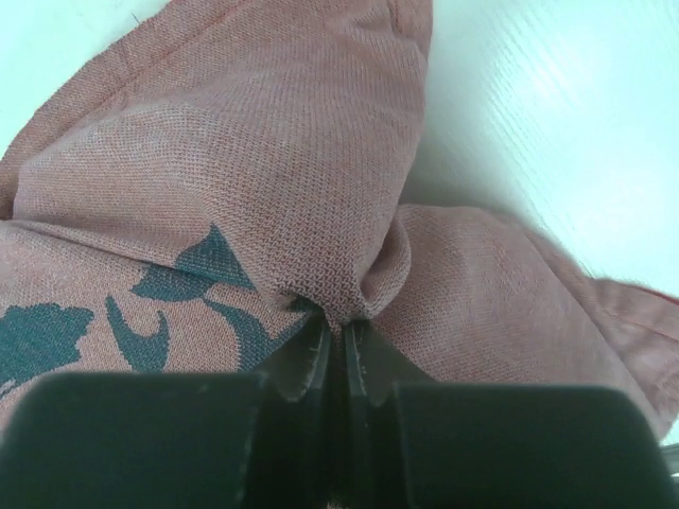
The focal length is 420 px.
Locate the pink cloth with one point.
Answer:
(297, 159)

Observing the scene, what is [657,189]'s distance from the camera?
0.723ft

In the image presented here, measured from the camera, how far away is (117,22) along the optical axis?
280mm

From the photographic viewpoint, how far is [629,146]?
216 mm

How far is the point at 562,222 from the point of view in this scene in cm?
24.2

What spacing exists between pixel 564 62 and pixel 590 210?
82 mm

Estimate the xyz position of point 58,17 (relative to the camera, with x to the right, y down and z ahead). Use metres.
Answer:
(-0.202, -0.174, 0.293)

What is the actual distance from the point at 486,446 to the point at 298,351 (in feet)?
0.218

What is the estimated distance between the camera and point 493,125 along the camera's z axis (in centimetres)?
23.9

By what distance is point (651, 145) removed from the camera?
21.3 cm

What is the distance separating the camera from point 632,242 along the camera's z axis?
0.235 metres

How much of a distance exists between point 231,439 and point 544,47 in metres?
0.248

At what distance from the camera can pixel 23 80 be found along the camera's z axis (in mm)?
322

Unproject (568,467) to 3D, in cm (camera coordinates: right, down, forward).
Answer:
(1.7, 1.5, 3.0)

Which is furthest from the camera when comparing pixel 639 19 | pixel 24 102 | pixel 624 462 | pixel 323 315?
pixel 24 102

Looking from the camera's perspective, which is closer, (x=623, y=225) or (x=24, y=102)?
(x=623, y=225)

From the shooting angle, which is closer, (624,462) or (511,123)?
(624,462)

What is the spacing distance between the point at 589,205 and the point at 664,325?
0.080m
